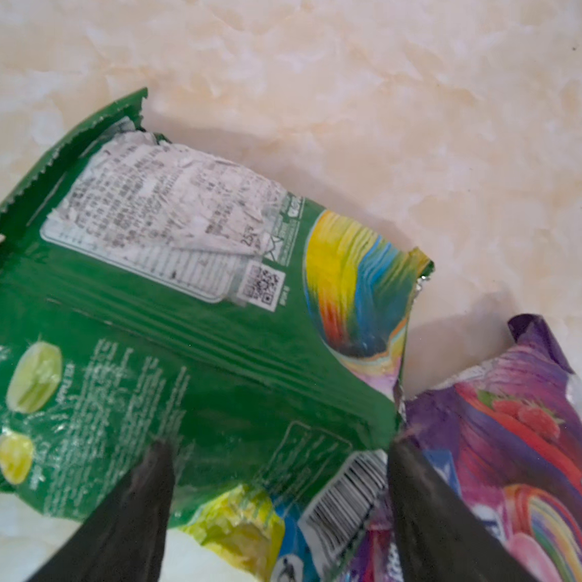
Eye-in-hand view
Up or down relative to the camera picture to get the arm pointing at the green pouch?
up
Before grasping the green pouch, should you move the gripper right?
No.
